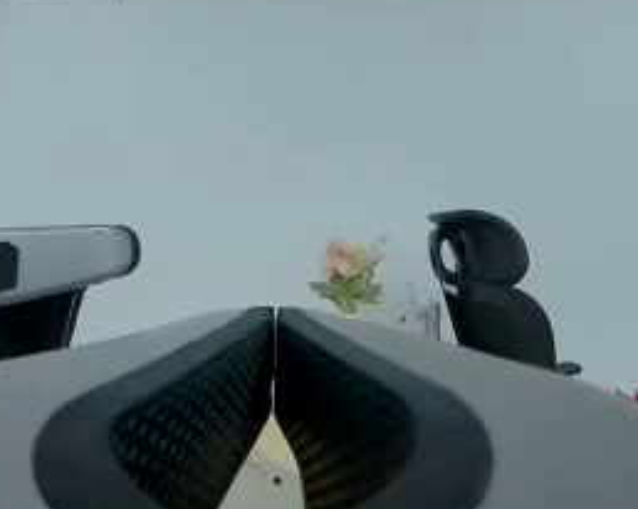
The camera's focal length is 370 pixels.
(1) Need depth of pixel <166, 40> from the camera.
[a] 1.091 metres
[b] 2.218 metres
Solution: a
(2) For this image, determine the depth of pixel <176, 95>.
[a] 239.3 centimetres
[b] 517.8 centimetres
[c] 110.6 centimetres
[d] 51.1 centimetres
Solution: c
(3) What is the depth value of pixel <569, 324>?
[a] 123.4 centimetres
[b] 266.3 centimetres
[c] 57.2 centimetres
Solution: a
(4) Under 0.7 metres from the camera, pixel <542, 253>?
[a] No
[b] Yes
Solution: a
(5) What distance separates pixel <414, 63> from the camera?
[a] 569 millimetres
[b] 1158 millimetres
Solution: b
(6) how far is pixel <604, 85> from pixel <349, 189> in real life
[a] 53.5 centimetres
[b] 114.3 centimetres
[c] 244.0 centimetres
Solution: b
